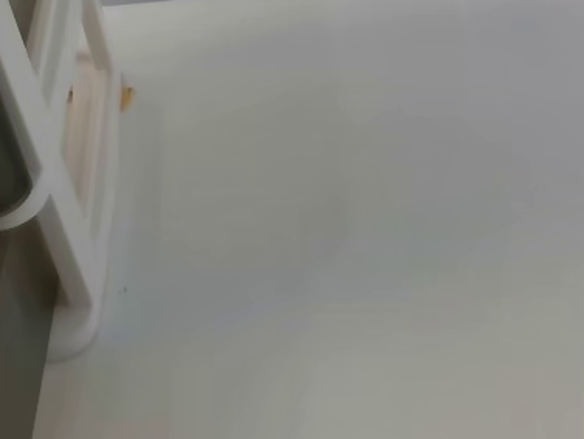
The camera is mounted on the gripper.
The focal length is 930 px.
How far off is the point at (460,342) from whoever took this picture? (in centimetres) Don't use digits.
forty-four centimetres
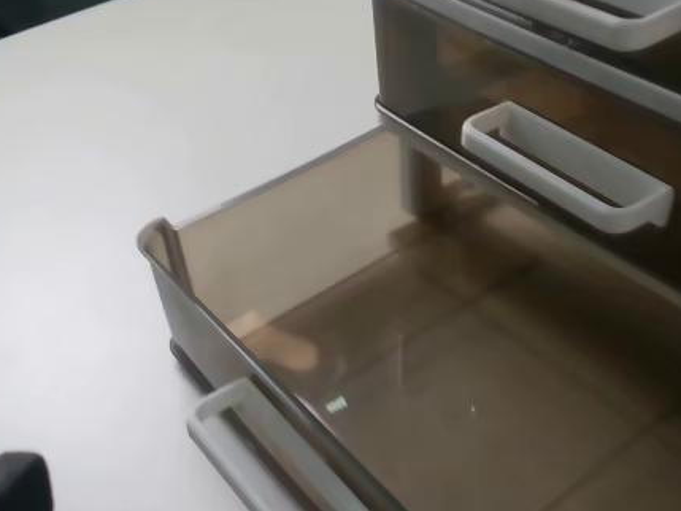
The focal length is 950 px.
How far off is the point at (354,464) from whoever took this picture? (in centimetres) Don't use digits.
thirty-eight centimetres
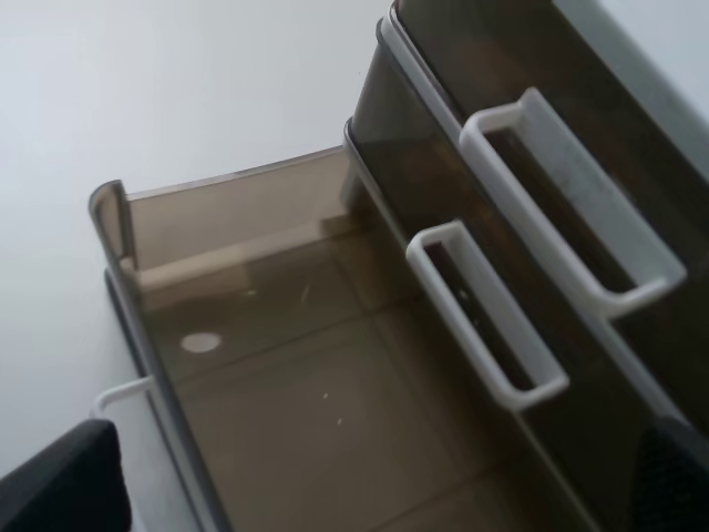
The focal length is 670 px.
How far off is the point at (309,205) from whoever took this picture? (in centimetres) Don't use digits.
forty-eight centimetres
